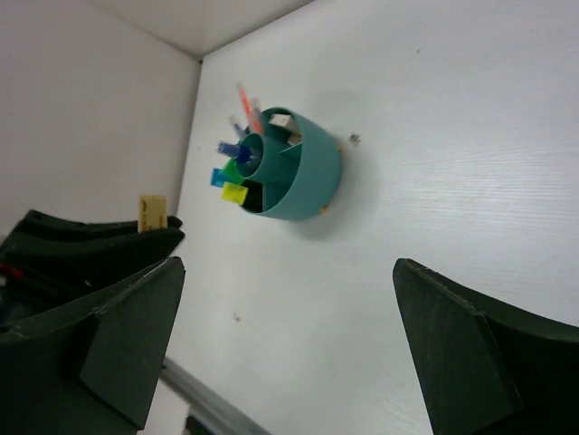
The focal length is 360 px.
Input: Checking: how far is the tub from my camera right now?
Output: 17.5 in
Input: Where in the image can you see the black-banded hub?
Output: Not visible
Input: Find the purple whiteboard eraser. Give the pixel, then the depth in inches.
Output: Purple whiteboard eraser not visible
